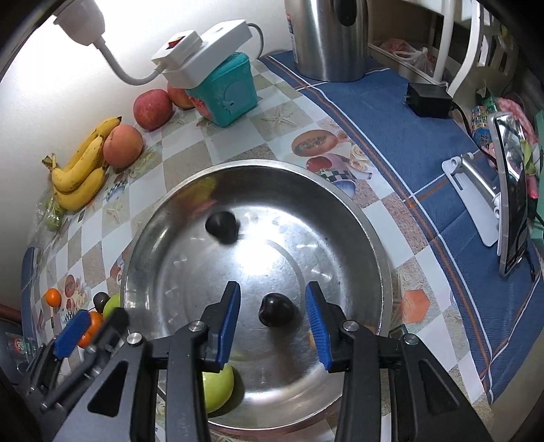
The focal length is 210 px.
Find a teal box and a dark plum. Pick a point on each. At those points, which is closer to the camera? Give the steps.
Teal box: pixel (228, 95), depth ≈ 21.1 cm
Dark plum: pixel (276, 310), depth ≈ 14.4 cm
Comparison: 14.4 < 21.1
Closer: dark plum
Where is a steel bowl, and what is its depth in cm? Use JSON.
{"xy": [374, 238], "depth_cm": 13.6}
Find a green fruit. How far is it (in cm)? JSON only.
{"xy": [218, 389], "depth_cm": 11.9}
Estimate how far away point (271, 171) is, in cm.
17.5
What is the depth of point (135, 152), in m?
0.260
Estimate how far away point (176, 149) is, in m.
0.254
